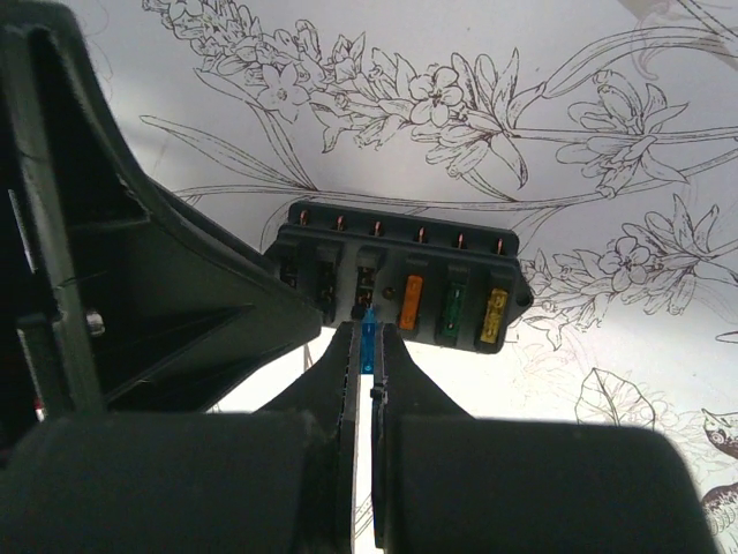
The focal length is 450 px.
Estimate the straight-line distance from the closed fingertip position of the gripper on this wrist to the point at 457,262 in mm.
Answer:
47

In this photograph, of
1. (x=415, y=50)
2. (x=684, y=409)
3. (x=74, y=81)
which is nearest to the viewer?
(x=74, y=81)

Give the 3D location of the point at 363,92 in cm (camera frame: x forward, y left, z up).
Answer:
(17.9, 0.4, 7.4)

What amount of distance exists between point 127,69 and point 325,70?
0.09 metres

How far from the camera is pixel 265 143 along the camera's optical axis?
0.623ft

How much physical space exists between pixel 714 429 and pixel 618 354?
0.179 ft

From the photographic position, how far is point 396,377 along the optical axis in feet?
0.32

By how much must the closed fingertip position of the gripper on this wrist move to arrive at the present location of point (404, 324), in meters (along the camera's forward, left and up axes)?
(0.022, -0.018, 0.001)

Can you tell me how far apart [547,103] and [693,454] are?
0.544 ft

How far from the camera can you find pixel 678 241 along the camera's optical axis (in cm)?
17.7

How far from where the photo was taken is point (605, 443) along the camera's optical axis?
0.03 metres

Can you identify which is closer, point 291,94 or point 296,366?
point 291,94

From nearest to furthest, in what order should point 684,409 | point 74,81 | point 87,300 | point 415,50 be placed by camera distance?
point 74,81 → point 87,300 → point 415,50 → point 684,409

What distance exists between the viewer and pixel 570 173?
0.18 meters

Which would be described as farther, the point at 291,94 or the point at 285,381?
the point at 285,381

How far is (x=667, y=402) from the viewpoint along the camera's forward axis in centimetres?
19.5

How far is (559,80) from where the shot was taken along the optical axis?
168 mm

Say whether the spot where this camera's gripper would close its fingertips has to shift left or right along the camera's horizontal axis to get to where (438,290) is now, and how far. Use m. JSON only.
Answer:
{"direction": "right", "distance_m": 0.030}

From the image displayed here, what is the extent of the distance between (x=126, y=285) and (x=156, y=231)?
15mm

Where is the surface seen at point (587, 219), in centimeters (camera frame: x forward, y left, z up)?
(18.0, -8.6, 2.4)

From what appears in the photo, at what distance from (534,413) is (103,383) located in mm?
173

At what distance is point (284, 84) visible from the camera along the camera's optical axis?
0.18 meters

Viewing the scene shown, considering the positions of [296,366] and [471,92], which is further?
[296,366]

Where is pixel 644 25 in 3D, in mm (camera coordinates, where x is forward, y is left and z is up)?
(160, -97, 91)

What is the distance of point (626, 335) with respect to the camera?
18.9 centimetres

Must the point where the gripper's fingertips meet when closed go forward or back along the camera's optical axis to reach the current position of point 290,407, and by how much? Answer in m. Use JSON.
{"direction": "back", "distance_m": 0.070}

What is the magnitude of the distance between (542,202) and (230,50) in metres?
0.14
